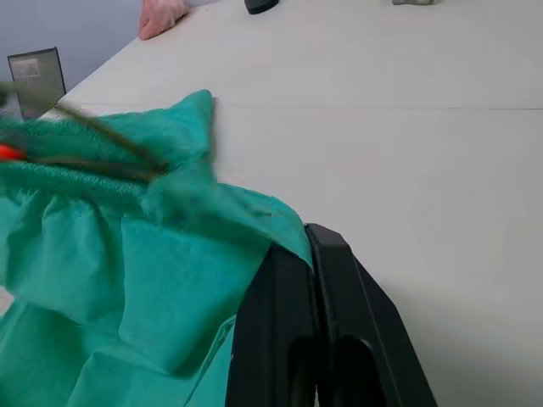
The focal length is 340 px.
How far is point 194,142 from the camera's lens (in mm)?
340

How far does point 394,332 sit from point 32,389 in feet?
0.58

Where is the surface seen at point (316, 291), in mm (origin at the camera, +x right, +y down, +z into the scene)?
(10, 18, 68)

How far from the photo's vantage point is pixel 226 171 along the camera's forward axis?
307 mm

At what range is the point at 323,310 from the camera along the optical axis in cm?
6.3

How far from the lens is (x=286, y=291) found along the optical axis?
6.5cm

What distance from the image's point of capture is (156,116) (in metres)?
0.37

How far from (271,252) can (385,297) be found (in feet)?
0.08

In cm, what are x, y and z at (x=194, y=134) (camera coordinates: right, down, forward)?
(-7.6, -7.1, 34.8)

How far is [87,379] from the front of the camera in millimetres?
135

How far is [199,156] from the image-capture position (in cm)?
32.5

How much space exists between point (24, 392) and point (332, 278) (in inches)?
6.91

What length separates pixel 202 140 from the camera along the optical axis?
1.115 feet

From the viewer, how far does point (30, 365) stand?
6.40 inches

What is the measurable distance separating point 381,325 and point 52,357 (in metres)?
0.17

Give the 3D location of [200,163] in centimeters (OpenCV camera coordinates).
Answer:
(-6.4, -3.8, 32.0)
